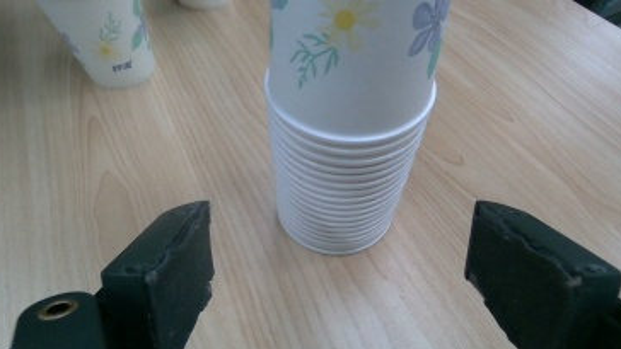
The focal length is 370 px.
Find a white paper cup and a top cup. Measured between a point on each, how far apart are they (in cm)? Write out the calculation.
White paper cup: at (101, 26), depth ~ 25.3 cm
Top cup: at (354, 46), depth ~ 11.3 cm
Gap across the image ~ 17.3 cm
Depth gap = 25.3 - 11.3 = 14.0 cm
Straight-line distance = sqrt(gap across the image**2 + depth gap**2) = sqrt(17.3**2 + 14.0**2) = 22.3 cm
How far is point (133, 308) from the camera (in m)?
0.065
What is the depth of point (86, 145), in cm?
26.3
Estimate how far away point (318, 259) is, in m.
0.215
